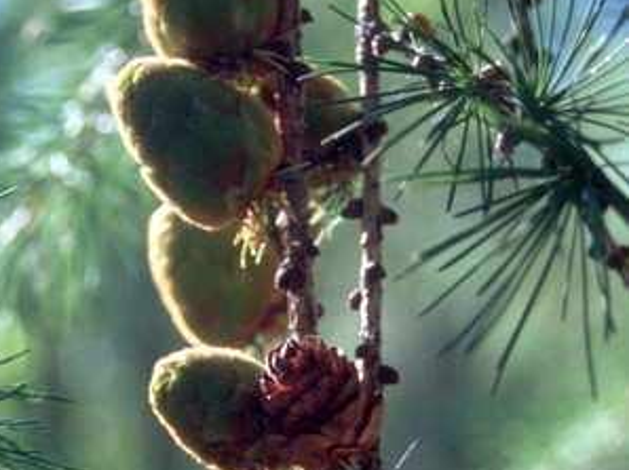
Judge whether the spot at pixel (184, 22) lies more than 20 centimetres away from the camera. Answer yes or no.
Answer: Yes
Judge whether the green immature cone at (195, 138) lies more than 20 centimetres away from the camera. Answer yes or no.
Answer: Yes
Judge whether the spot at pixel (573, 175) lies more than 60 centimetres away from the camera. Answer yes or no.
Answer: No
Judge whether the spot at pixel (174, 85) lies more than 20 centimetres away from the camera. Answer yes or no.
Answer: Yes
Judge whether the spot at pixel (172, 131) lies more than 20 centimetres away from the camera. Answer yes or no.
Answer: Yes
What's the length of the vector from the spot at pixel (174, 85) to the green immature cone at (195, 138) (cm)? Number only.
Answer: 1.2
